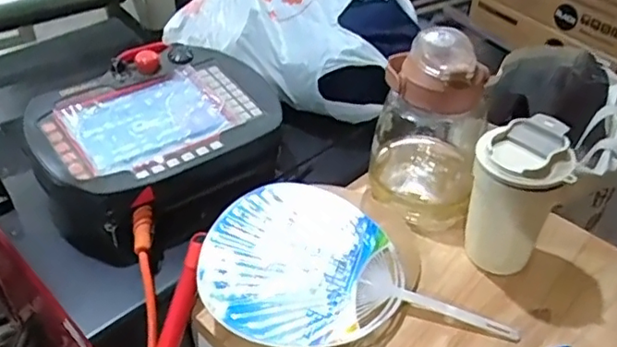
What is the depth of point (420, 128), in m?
0.615
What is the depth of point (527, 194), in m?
0.565
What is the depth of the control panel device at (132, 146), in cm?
71.4
